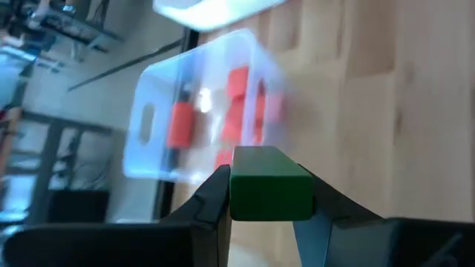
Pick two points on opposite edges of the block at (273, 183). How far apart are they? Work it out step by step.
True size ≈ 2.5 cm
Edges: (230, 183), (313, 183)
Size in pixels = 313 − 230 = 83 px
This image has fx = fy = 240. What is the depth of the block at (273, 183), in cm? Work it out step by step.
Depth = focal length × true size / size in pixels = 240 × 2.5 / 83 = 7.2 cm
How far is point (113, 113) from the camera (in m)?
2.717
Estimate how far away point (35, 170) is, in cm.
242.6
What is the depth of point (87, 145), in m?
2.637
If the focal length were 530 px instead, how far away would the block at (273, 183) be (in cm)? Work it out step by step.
Depth = focal length × true size / size in pixels = 530 × 2.5 / 83 = 16.0 cm
